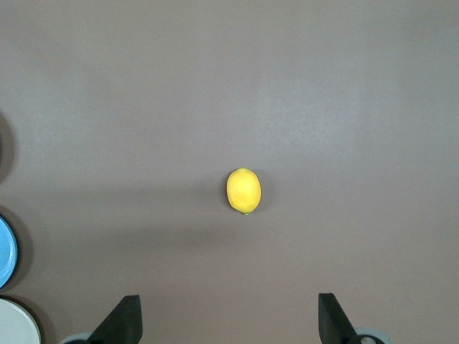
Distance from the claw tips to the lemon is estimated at 14.8 in.
